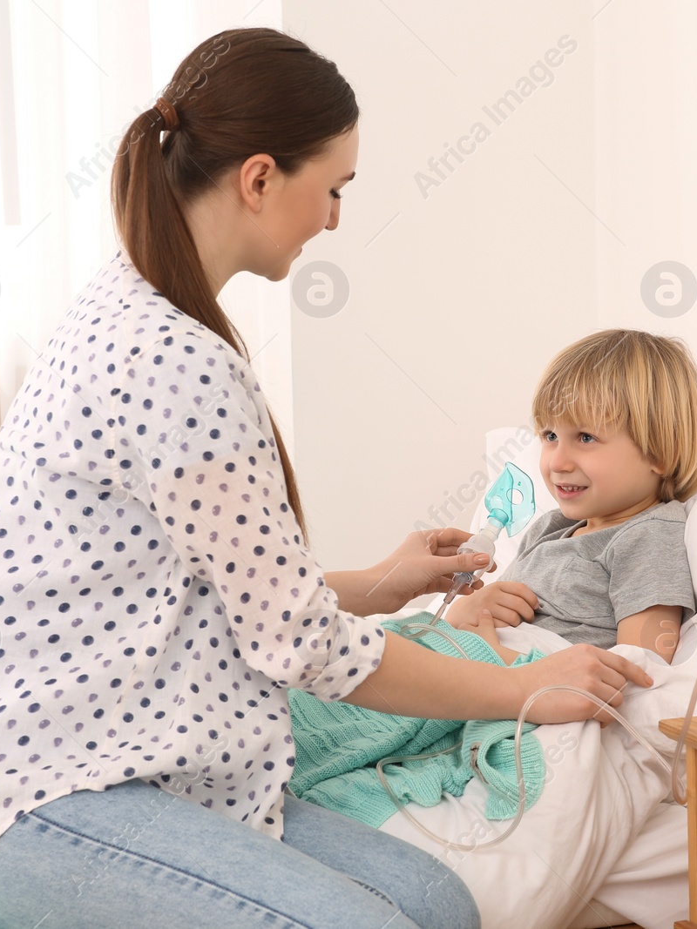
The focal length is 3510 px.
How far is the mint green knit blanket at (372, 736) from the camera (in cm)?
330.5
